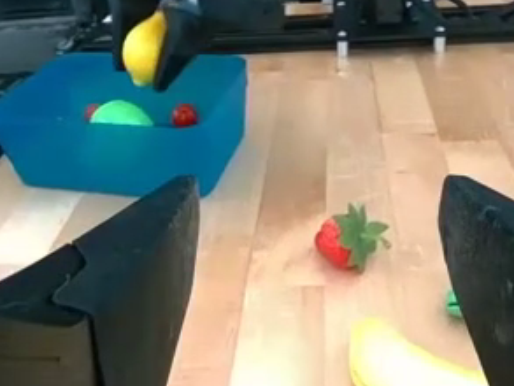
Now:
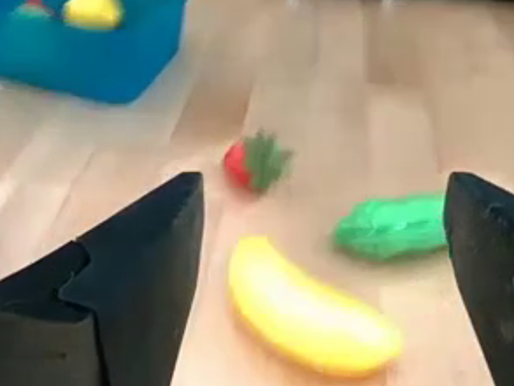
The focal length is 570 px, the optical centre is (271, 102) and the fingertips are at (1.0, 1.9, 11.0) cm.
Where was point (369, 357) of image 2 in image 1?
out of view
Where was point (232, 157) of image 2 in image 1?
[324, 236]
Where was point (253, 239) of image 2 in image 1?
[366, 322]
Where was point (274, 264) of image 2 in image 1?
[395, 345]
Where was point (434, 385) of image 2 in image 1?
out of view
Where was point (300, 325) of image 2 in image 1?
out of view
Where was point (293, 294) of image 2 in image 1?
[427, 378]
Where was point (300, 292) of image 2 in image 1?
[434, 374]
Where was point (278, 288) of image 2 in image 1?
[403, 371]
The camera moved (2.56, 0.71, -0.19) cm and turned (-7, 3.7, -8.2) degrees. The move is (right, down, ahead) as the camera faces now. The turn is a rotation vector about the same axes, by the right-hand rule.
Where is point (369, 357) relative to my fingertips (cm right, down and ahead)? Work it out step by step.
Match in image 1: out of view, so can't triangulate
Depth by eye ≈ 24.8 cm
Right of the camera = (x - centre x) * depth / focal length = (369 - 271) * 24.8 / 570 = 4.3 cm
Down from the camera = (y - centre y) * depth / focal length = (357 - 102) * 24.8 / 570 = 11.1 cm
Offset = (right, down, depth) - fingertips = (4.3, 11.1, 24.8) - (1.0, 1.9, 11.0) = (3.3, 9.2, 13.8) cm
Between the fingers? no
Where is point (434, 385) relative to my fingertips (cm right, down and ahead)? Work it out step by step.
Match in image 1: out of view, so can't triangulate
Depth by eye ≈ 25.7 cm
Right of the camera = (x - centre x) * depth / focal length = (434 - 271) * 25.7 / 570 = 7.3 cm
Down from the camera = (y - centre y) * depth / focal length = (385 - 102) * 25.7 / 570 = 12.8 cm
Offset = (right, down, depth) - fingertips = (7.3, 12.8, 25.7) - (1.0, 1.9, 11.0) = (6.3, 10.9, 14.7) cm
Between the fingers? no
